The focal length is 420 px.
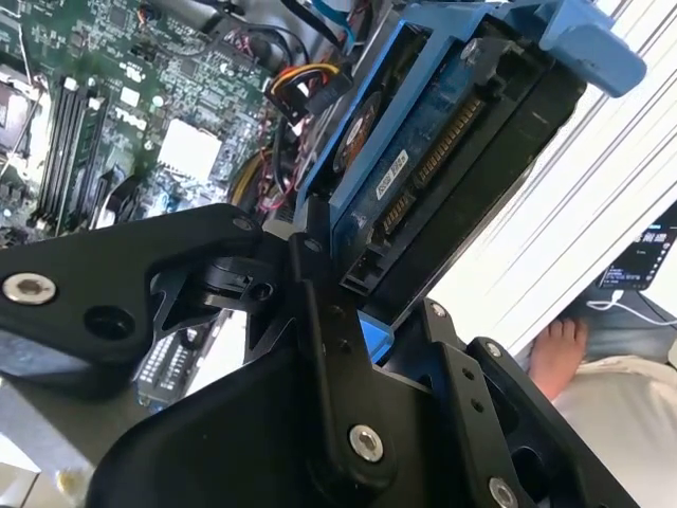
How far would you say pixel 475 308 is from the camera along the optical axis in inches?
19.51

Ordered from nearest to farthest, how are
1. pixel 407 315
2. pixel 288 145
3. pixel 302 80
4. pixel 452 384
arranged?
pixel 452 384 → pixel 407 315 → pixel 302 80 → pixel 288 145

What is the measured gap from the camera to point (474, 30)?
100 mm

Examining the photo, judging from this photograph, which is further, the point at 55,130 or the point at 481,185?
the point at 55,130

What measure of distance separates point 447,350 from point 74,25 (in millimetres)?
377

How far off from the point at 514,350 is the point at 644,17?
0.372 m

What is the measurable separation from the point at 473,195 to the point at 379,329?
0.133ft

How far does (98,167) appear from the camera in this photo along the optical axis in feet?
1.238

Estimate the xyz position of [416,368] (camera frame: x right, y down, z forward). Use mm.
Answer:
(20, 29, 105)

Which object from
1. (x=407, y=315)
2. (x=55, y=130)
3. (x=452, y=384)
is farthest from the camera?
(x=55, y=130)

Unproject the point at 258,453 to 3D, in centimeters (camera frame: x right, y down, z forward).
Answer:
(-1.2, 3.0, 6.2)

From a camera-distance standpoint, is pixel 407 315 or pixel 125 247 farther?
pixel 407 315

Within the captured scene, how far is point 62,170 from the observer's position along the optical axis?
1.217 ft

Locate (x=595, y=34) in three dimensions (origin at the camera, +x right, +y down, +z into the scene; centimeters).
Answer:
(4.9, -4.2, 7.9)

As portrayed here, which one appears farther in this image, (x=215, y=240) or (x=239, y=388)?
(x=215, y=240)

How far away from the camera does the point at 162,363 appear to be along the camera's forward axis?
41.6 cm

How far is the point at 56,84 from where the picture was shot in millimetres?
338

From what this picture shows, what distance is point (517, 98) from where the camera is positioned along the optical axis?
8.8 cm

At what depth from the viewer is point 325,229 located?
12.6cm

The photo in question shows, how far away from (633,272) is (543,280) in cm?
21.6

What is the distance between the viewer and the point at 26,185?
1.270ft

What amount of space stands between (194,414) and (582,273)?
503mm

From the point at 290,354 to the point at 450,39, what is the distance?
3.40 inches
